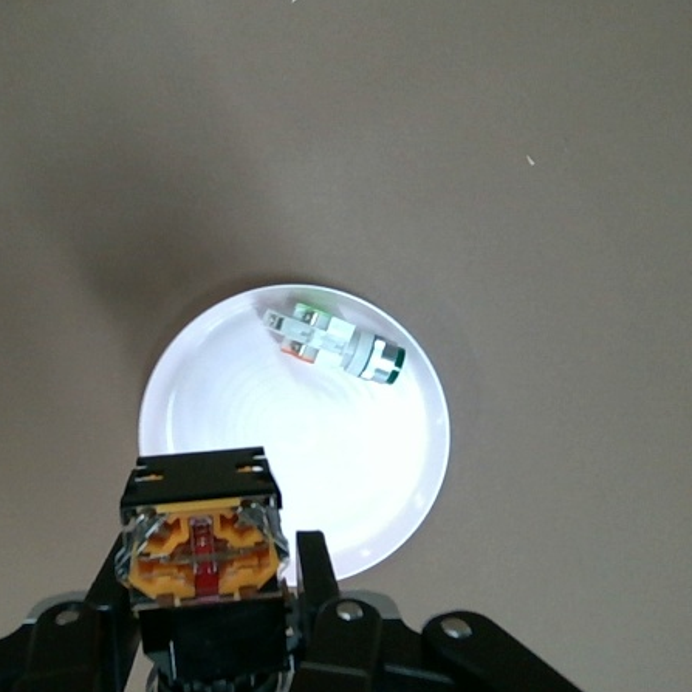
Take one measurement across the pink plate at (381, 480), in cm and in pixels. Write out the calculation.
True size: about 18.2 cm
Edges: (180, 331), (437, 492)
Size in the image = sqrt((437 - 180)^2 + (492 - 331)^2) = 303 px
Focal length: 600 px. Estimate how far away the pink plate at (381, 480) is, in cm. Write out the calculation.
Distance from the camera = focal length * true size / size in the image = 600 * 18.2 / 303 = 36.0 cm
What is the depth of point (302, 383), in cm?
36.9
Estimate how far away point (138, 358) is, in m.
0.374
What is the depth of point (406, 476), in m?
0.366
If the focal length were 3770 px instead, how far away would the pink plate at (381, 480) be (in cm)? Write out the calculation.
Distance from the camera = focal length * true size / size in the image = 3770 * 18.2 / 303 = 226.4 cm
